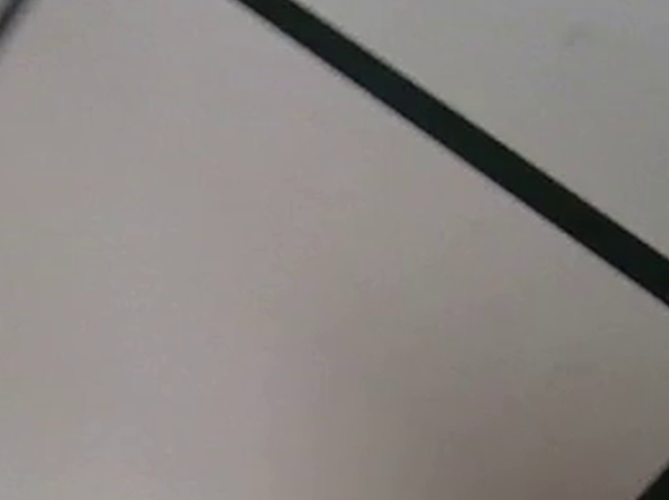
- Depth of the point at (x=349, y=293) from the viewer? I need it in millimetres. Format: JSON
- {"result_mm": 117}
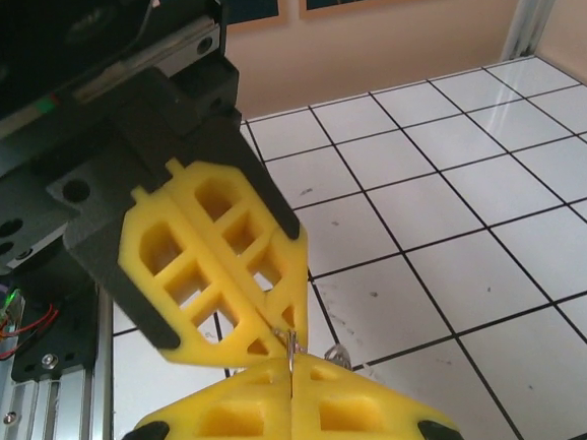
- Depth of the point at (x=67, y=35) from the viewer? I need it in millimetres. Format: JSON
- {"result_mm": 76}
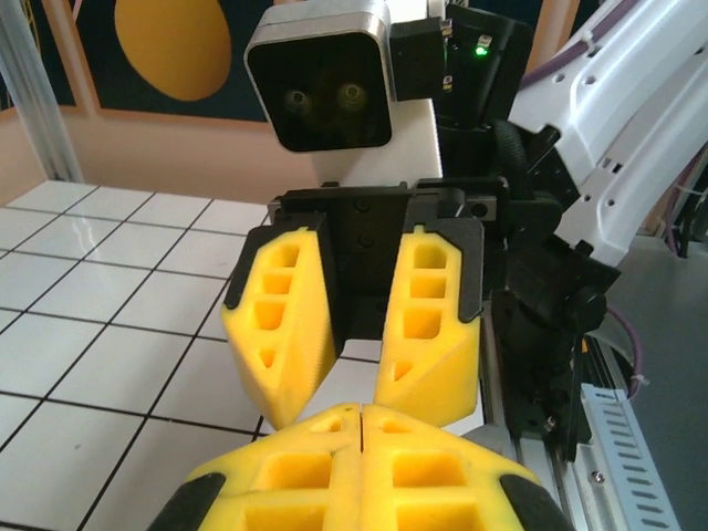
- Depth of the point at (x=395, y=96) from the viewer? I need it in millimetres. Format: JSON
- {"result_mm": 139}
